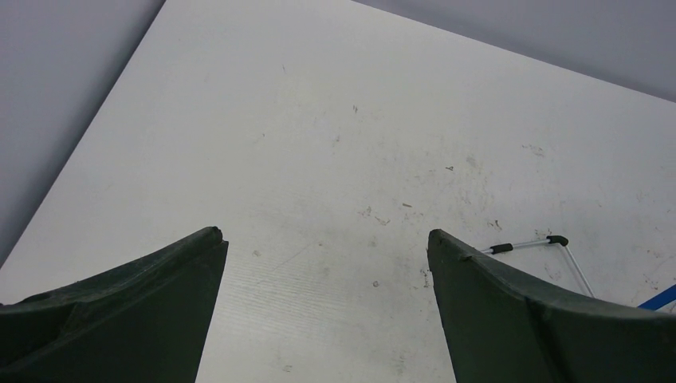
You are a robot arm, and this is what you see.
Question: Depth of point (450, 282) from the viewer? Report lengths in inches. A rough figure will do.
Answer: 5in, roughly.

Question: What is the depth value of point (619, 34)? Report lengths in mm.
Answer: Estimated at 575mm.

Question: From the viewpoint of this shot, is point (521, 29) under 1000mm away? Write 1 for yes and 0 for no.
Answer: 1

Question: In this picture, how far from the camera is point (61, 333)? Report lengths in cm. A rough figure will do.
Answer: Its depth is about 6cm.

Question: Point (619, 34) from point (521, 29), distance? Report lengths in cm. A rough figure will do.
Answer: Around 15cm.

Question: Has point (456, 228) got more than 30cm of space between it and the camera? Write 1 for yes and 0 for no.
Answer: 1

